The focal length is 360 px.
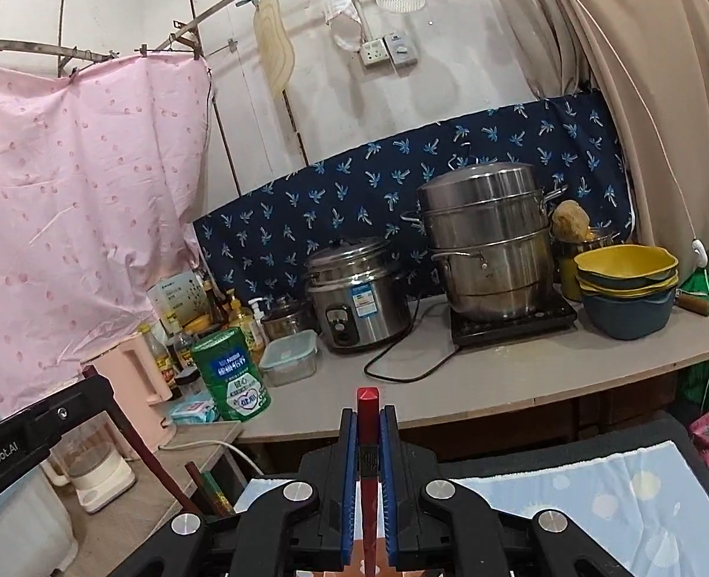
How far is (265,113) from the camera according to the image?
118.9 cm

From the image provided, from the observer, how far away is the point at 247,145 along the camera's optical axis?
1.235m

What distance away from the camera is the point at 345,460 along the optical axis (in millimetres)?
85

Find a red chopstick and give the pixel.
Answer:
(369, 464)

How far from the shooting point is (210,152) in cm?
126.6

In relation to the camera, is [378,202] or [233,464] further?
[378,202]

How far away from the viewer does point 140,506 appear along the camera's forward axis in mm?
456

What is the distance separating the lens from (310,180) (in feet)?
3.630

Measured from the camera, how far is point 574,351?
0.600 meters

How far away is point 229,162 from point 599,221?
49.45 inches

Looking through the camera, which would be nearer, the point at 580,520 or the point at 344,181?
the point at 580,520

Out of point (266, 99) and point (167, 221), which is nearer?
point (167, 221)

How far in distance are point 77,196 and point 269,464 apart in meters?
0.886

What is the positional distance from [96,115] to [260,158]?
24.68 inches

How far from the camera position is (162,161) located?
106.0 centimetres

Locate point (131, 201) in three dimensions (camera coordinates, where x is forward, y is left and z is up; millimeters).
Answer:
(962, 697, 290)

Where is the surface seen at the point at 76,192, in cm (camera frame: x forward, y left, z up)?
(78.0, 78.3, 29.8)

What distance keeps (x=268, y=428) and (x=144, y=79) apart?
1.173 meters
